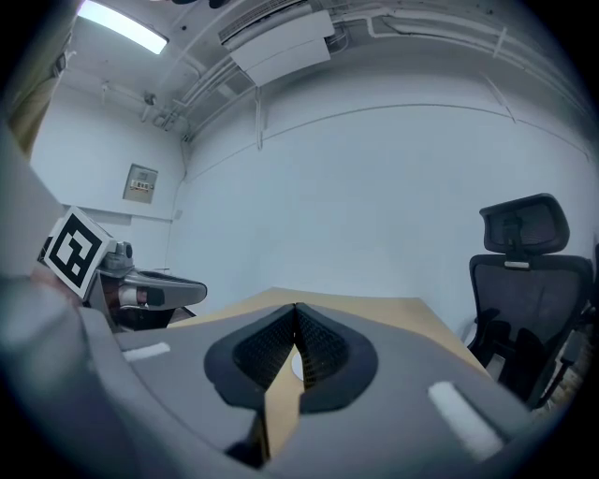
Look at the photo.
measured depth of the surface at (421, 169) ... 65.6 cm
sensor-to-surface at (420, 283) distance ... 61.0 cm
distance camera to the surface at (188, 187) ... 197.6 cm
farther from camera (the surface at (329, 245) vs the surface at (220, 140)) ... The surface at (220, 140)
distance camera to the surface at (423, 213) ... 63.8 cm
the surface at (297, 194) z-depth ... 103.8 cm
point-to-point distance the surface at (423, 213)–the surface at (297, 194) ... 83.9 cm
